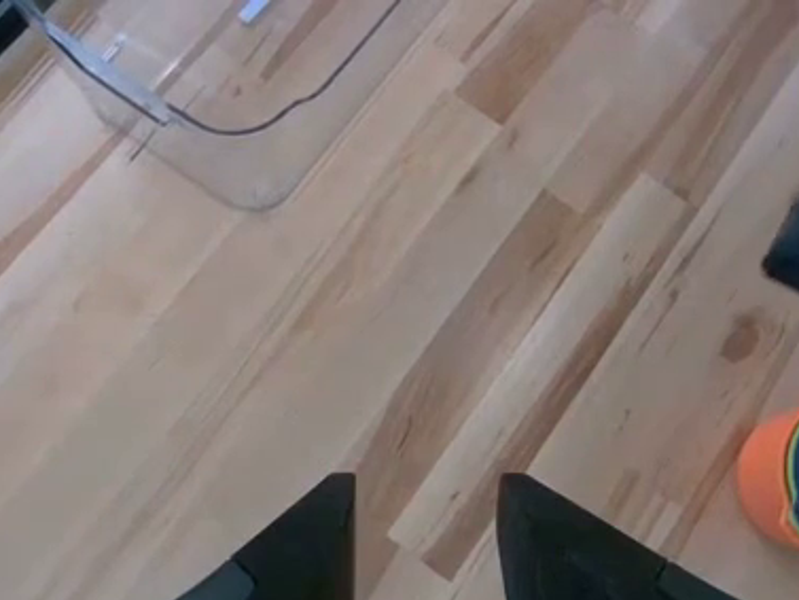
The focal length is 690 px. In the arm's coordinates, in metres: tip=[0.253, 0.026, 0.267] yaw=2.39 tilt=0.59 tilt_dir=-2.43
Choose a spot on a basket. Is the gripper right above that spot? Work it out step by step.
Basket: pixel (221, 85)
Spot straight below the gripper: (359, 540)
Gap right in the picture ~ -0.086 m
Gap up in the picture ~ 0.277 m
Picture right, in the arm's axes = (cos(yaw), sin(yaw)) = (cos(2.39), sin(2.39)) = (-0.731, 0.683)
Picture up, in the arm's axes = (-sin(yaw), cos(yaw)) = (-0.683, -0.731)
Move = gap right * picture right + gap up * picture up = -0.086 * (-0.731, 0.683) + 0.277 * (-0.683, -0.731) = (-0.126, -0.261) m
Target = tip + move = (0.253, 0.026) + (-0.126, -0.261) = (0.127, -0.235) m
Length of the move = sqrt((-0.126)**2 + (-0.261)**2) = 0.290 m
Lined up (within 0.02 m)? 0.290 >= 0.02, so no
